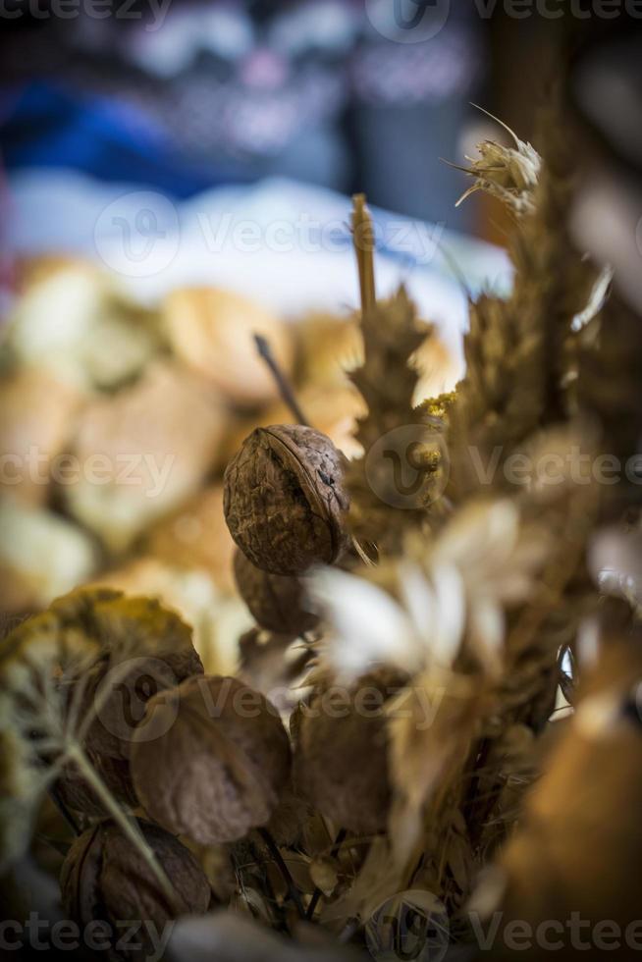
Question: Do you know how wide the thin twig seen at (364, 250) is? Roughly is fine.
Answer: About 5 mm

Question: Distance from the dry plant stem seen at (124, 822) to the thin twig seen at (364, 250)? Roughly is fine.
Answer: About 149 mm

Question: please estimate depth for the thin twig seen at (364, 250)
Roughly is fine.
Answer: About 328 mm

